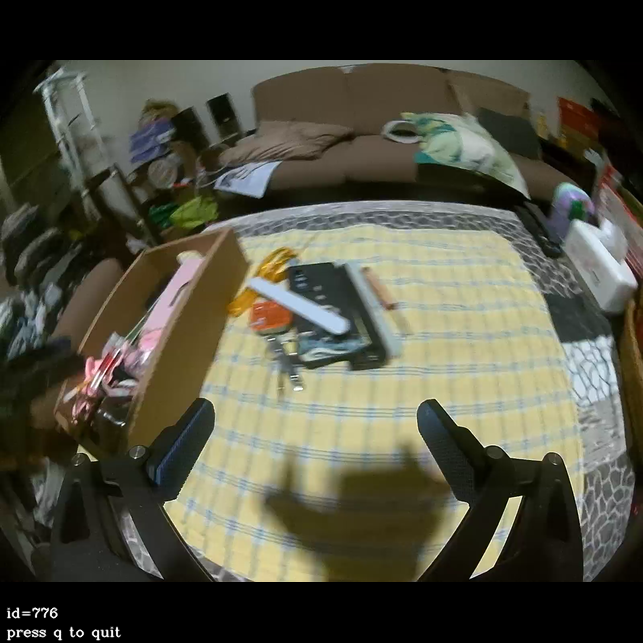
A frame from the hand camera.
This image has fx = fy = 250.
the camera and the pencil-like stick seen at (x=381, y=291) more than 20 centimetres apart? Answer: Yes.
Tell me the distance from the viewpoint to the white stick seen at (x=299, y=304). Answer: About 30.2 centimetres.
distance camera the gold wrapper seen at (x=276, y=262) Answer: Depth: 37.3 centimetres.
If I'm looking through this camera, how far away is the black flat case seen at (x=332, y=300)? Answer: It's roughly 31.4 centimetres from the lens.
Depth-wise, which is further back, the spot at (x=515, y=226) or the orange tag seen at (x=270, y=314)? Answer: That's the spot at (x=515, y=226).
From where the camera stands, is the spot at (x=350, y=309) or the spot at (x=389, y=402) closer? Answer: The spot at (x=389, y=402) is nearer.
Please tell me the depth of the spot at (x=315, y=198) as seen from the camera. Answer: 93.9 centimetres or so.
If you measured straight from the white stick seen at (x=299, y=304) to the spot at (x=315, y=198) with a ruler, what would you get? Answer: Roughly 81.7 centimetres in a straight line.
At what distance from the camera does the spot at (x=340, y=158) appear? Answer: That's 83.1 centimetres.
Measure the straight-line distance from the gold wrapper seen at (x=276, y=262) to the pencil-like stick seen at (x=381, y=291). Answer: ~16.7 centimetres
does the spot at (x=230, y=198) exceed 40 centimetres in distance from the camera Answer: Yes.
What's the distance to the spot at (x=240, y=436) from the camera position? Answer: Close to 23.7 centimetres.
